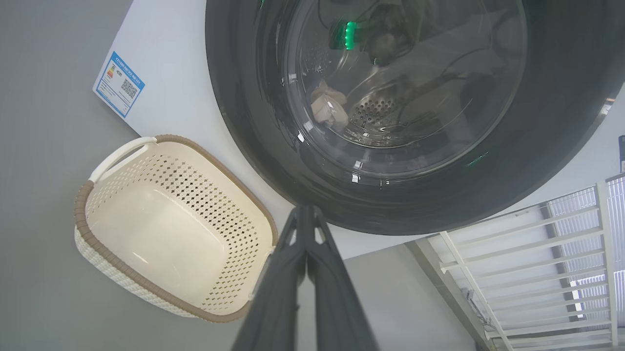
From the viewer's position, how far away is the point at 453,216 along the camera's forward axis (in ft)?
1.149

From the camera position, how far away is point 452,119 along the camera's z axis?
0.322 meters

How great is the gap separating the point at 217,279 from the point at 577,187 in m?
0.621

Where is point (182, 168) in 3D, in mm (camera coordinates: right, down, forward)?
(-244, 0, 446)

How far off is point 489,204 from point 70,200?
619 mm

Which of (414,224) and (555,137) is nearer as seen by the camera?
(555,137)

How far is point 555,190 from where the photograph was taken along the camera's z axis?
1.110 feet

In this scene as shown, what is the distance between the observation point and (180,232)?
0.474 meters

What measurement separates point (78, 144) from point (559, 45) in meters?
0.678

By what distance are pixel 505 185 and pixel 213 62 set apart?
419mm

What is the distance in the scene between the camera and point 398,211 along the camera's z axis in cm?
37.6

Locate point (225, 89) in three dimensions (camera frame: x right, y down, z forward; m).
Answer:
(-0.120, -0.110, 0.329)

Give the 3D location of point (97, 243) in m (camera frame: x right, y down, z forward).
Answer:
(-0.242, 0.083, 0.258)

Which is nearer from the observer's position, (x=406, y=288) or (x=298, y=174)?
(x=298, y=174)

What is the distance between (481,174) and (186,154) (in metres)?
0.466

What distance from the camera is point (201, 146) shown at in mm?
438

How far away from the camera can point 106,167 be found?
291 millimetres

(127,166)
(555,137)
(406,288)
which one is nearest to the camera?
(555,137)

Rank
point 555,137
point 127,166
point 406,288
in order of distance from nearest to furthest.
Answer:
point 555,137, point 127,166, point 406,288

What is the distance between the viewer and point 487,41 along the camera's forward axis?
25.8 centimetres

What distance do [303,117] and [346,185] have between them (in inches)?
5.07

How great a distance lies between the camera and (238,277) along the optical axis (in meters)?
0.445

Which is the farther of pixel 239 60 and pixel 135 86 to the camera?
pixel 135 86
